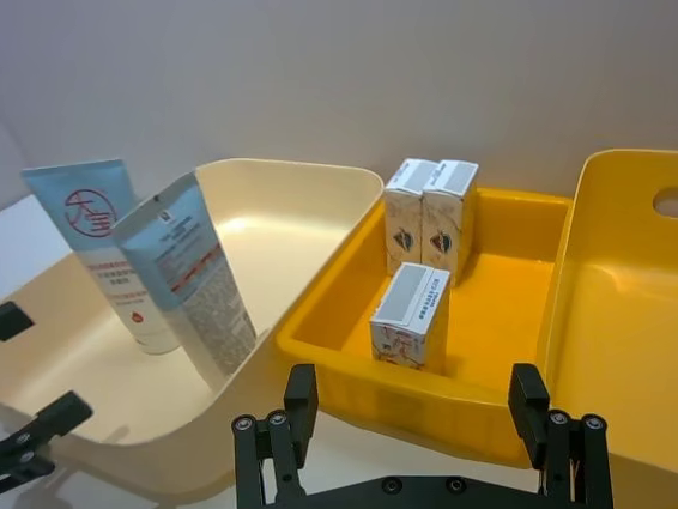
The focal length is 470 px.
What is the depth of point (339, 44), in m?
0.43
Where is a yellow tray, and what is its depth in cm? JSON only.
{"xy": [453, 412], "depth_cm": 29.5}
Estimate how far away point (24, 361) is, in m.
0.40
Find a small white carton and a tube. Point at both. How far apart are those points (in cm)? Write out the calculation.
Small white carton: at (409, 323), depth ≈ 27.7 cm
Tube: at (84, 197), depth ≈ 34.8 cm
Difference in the image plane ≈ 25.4 cm
Depth difference = 34.8 - 27.7 = 7.1 cm
Straight-line distance = √(difference in the image plane² + depth difference²) = √(25.4² + 7.1²) = 26.4 cm
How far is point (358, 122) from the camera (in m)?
0.47
